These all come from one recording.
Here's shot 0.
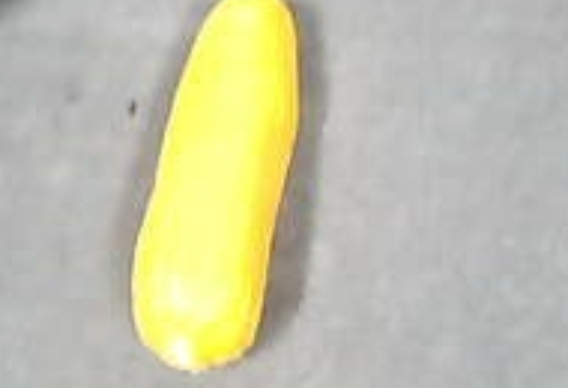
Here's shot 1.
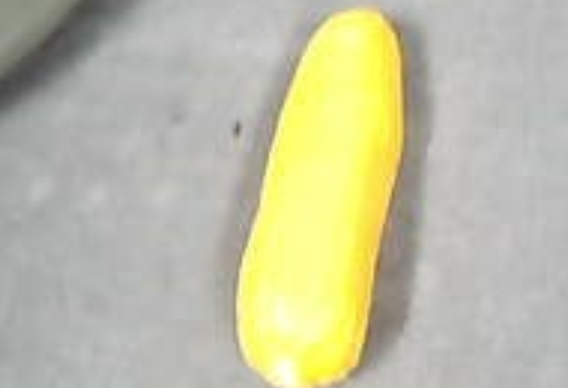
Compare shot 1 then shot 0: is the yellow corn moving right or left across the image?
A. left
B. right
A. left
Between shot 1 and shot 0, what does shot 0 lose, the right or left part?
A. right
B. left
B. left
